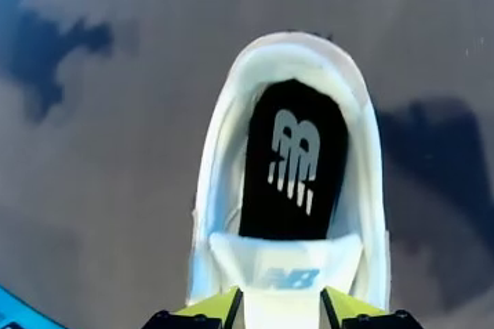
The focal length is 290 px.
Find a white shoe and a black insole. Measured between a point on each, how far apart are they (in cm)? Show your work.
White shoe: pixel (290, 224), depth ≈ 17.7 cm
Black insole: pixel (295, 148), depth ≈ 17.0 cm
Gap across the image ≈ 4.6 cm
Depth gap = 17.7 - 17.0 = 0.7 cm
Distance = √(gap across the image² + depth gap²) = √(4.6² + 0.7²) = 4.7 cm
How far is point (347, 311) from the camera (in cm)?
8.9
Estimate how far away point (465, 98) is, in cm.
19.6
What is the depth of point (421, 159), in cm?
20.5
